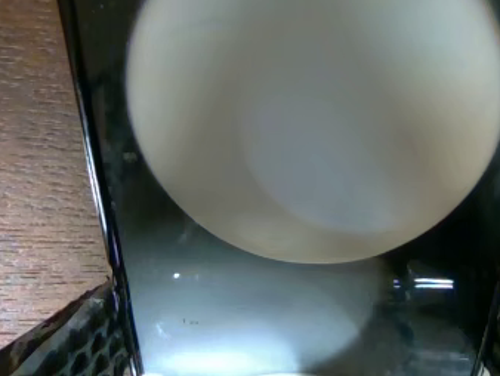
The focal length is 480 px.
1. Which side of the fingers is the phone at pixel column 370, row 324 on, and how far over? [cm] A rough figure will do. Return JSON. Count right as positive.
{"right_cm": 1}
